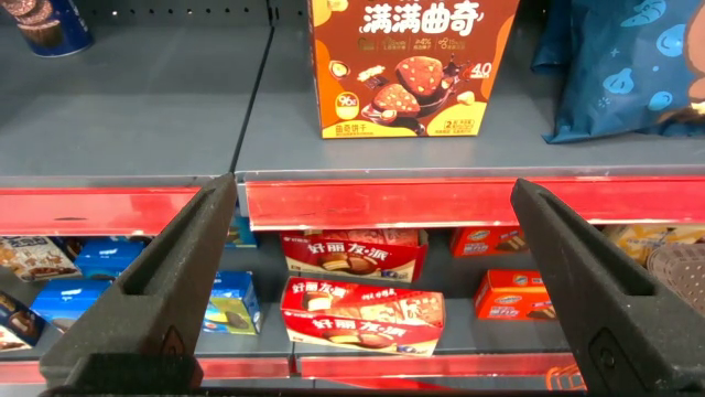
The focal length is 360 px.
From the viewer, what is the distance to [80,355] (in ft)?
0.204

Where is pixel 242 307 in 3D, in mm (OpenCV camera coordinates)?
(-164, 165, 541)

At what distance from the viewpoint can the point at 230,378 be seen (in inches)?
24.18

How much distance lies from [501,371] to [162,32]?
0.717 m

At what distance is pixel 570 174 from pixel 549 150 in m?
0.027

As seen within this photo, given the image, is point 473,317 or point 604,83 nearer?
point 604,83

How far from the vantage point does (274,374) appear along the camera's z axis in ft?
1.968

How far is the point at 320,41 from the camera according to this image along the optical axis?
24.6cm

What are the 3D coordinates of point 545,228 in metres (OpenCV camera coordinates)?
(0.056, 0.009, 0.102)

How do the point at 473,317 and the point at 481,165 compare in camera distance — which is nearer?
the point at 481,165

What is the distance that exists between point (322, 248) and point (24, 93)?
43.4 cm

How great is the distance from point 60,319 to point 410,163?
0.572 metres

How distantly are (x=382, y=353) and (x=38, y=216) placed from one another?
481 mm

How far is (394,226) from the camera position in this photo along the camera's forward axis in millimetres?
295

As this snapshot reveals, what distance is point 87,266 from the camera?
1.844 ft

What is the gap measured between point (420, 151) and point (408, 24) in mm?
99

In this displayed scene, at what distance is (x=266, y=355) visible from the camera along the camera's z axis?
1.929 feet

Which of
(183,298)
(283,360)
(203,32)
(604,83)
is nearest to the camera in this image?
(183,298)

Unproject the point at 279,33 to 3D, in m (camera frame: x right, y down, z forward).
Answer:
(-0.094, -0.213, 0.465)

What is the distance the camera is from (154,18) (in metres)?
0.494

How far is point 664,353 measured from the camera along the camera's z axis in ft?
0.210

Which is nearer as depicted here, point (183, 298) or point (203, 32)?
point (183, 298)

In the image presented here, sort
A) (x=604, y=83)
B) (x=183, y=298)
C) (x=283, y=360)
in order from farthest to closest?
(x=283, y=360) > (x=604, y=83) > (x=183, y=298)
